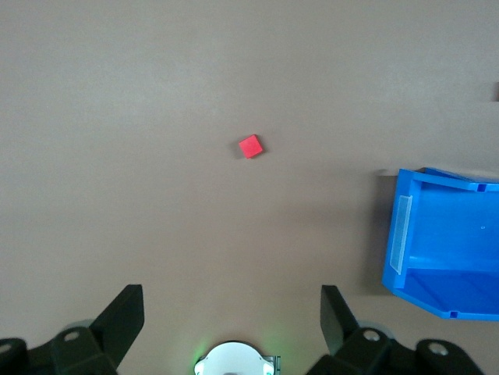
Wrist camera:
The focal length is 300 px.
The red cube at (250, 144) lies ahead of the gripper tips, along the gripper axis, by 0.42m.
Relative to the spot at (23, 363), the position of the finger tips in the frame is higher.
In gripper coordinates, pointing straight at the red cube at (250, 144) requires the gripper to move up.
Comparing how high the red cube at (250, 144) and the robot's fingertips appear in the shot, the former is higher.
